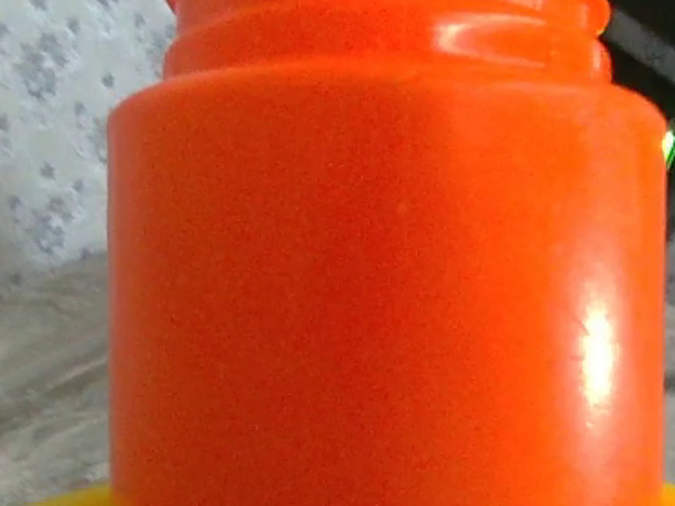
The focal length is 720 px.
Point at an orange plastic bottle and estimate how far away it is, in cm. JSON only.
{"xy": [387, 176], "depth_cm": 4.6}
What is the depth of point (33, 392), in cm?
44.9
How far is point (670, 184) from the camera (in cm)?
19.3
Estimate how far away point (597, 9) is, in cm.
6.2
